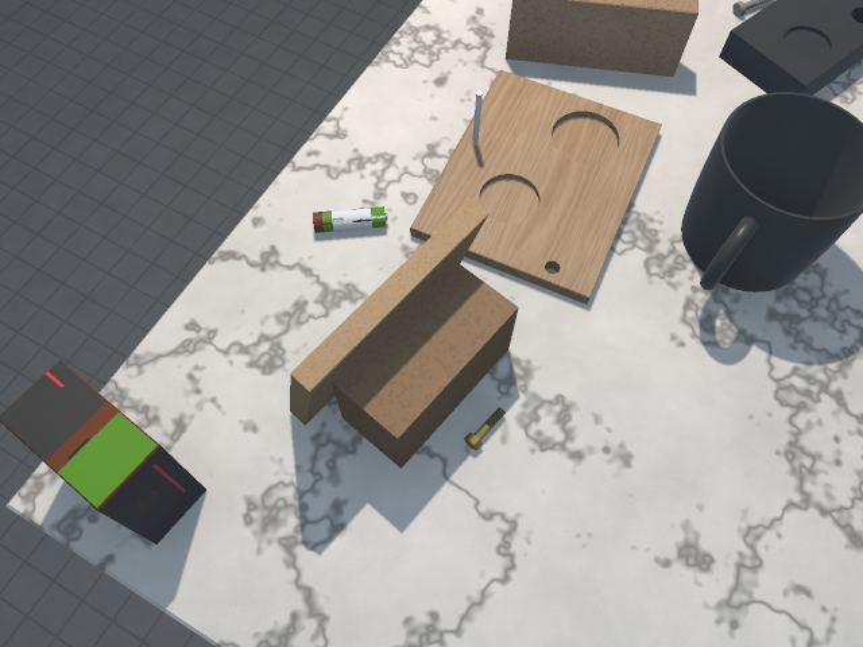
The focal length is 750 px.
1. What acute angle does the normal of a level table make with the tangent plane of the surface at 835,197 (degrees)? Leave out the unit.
2
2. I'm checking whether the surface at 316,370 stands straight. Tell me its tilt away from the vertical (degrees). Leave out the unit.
76
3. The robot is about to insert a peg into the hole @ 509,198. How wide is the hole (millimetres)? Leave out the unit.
43
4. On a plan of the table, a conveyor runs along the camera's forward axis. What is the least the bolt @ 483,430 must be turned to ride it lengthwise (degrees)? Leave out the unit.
42
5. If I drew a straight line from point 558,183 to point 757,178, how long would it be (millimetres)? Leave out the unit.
141
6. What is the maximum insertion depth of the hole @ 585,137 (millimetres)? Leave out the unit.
6
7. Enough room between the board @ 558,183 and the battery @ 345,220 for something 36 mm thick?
nope
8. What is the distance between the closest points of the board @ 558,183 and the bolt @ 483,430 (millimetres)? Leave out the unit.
94
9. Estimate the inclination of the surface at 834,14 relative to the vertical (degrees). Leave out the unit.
90
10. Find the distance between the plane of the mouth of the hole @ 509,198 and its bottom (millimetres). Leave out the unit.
5
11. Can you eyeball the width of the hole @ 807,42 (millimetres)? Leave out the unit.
37
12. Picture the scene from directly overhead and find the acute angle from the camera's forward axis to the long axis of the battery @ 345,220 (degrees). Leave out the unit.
83
